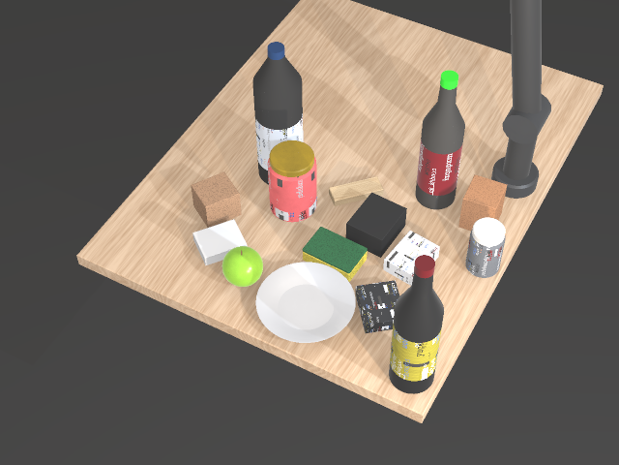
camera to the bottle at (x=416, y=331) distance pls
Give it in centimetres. 162 cm
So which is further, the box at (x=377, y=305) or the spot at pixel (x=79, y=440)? the spot at pixel (x=79, y=440)
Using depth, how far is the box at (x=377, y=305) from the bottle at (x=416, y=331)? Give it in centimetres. 22 cm
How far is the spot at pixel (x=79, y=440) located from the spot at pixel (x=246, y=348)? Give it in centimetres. 50 cm
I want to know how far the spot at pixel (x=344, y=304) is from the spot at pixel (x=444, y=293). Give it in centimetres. 18 cm
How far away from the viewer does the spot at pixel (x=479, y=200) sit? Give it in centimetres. 192 cm
